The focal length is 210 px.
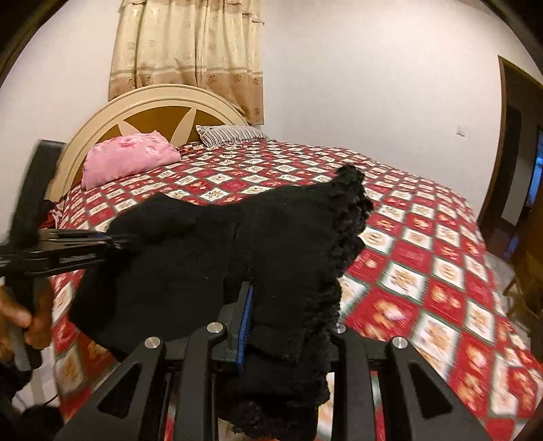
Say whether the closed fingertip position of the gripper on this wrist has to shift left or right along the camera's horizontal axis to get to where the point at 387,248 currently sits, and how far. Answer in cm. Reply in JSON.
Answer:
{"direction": "right", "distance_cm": 24.2}

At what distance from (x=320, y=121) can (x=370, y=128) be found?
503mm

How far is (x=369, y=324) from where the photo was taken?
9.81 inches

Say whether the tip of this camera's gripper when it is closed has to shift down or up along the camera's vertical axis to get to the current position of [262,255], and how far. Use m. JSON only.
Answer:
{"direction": "up", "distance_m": 0.022}

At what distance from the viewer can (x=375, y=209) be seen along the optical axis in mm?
557

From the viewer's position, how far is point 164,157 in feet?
3.098

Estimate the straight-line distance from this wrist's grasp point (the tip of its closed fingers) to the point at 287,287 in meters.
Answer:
0.016

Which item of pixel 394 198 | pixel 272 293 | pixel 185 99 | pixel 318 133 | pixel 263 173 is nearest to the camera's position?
pixel 272 293

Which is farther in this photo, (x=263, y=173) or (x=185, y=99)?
(x=185, y=99)

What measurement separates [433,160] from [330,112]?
110.3cm

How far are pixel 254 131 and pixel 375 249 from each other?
1.520m

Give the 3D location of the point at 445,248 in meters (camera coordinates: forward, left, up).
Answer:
(0.388, -0.428, -0.038)

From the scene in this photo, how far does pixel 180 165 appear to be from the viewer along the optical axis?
37.13 inches

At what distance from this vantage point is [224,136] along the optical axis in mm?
1455

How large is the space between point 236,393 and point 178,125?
68.97 inches

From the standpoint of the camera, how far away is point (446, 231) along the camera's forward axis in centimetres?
44.9

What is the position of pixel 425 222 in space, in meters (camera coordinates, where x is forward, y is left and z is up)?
(0.495, -0.444, 0.034)

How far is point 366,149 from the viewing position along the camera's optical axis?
1737 millimetres

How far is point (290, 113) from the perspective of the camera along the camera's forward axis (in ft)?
6.450

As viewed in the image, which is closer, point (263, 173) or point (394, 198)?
point (394, 198)

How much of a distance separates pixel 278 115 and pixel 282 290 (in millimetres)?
2313

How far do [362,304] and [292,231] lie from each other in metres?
0.211

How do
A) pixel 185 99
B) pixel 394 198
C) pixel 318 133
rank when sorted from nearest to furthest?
pixel 394 198 → pixel 185 99 → pixel 318 133

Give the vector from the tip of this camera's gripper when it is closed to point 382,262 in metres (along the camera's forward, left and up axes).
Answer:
(0.232, -0.209, -0.019)

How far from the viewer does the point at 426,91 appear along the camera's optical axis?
115.9 cm

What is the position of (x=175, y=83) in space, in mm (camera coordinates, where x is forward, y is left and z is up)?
(1195, 777, 1185)

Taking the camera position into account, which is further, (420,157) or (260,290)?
(420,157)
